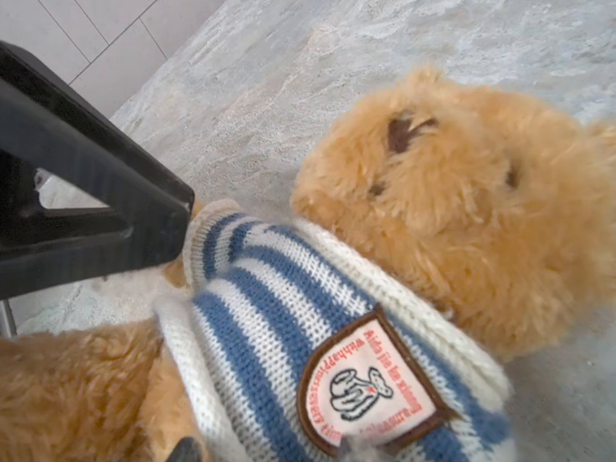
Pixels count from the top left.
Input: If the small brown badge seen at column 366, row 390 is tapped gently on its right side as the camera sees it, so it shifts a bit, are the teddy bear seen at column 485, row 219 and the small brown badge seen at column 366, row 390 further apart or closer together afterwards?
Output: further apart
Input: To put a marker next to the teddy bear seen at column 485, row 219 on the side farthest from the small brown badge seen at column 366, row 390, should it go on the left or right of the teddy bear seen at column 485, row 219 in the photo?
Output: right
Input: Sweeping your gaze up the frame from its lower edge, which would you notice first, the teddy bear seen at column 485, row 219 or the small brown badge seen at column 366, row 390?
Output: the small brown badge
